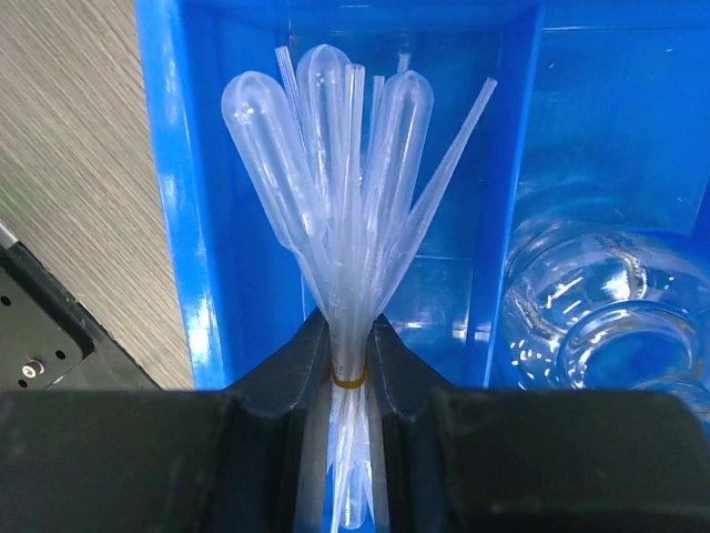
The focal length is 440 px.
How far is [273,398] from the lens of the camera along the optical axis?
72 mm

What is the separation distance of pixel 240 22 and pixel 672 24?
5.57 inches

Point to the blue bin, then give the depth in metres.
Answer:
(172, 166), 0.107 metres

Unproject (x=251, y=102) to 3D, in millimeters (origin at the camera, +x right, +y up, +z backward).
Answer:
(-27, 42, -110)

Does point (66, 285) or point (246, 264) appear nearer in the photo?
point (246, 264)

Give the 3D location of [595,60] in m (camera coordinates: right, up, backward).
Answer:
(0.085, 0.073, -0.153)

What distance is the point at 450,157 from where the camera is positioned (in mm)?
170

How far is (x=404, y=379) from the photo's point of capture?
0.084 meters

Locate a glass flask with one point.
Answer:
(588,322)

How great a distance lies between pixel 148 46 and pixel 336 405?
4.08 inches

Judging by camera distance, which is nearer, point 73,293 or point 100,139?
point 100,139

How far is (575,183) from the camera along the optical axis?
0.559 ft

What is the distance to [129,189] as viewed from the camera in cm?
20.5

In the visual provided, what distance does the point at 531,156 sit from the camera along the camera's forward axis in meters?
0.169

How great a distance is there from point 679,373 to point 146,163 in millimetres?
216

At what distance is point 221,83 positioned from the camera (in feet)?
0.377

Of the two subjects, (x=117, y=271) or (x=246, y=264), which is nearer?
(x=246, y=264)

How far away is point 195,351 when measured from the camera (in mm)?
130

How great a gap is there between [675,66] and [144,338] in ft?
0.883
